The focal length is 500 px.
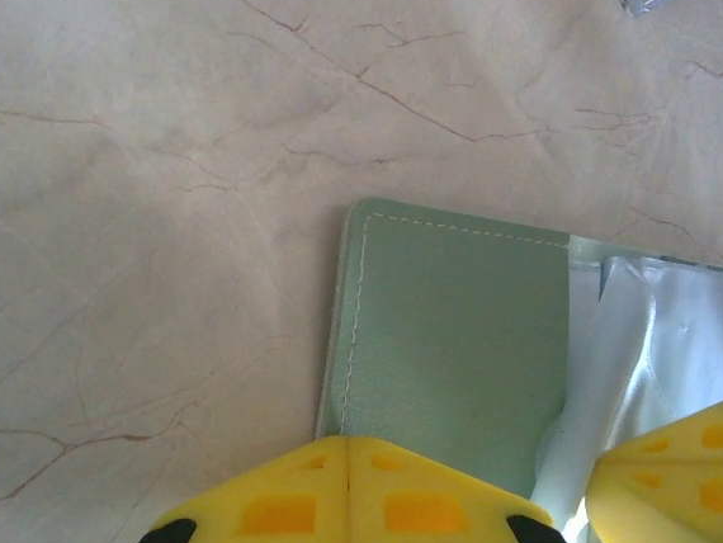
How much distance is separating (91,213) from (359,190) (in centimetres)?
4.8

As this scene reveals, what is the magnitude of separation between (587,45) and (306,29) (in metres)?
0.08

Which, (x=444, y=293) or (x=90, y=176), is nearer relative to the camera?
(x=90, y=176)

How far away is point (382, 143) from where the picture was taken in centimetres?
10.0

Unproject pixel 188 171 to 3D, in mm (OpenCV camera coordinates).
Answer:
(-29, -17, 82)

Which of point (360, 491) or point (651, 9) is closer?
point (360, 491)

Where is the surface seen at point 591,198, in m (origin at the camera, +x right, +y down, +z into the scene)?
(0.060, -0.019, 0.132)

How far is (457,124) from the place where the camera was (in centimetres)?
11.0

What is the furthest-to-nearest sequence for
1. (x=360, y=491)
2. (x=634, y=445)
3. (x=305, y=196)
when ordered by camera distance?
(x=634, y=445) > (x=305, y=196) > (x=360, y=491)

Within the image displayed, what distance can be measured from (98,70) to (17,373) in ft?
0.15

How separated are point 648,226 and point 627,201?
0.47 inches

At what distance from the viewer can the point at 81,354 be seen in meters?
0.07

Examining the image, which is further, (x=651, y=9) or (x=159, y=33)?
(x=651, y=9)

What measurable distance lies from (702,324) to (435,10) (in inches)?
4.61

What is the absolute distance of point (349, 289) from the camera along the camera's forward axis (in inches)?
3.67

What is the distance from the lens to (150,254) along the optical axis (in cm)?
7.9

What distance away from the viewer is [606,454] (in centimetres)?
11.6

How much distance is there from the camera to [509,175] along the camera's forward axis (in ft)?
0.39

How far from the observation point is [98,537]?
7.6 cm

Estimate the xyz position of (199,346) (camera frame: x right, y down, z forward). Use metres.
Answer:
(-0.027, 0.013, 0.083)

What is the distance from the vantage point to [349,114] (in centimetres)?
9.7

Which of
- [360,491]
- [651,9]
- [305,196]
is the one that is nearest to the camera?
[360,491]

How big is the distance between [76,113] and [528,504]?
0.09 metres
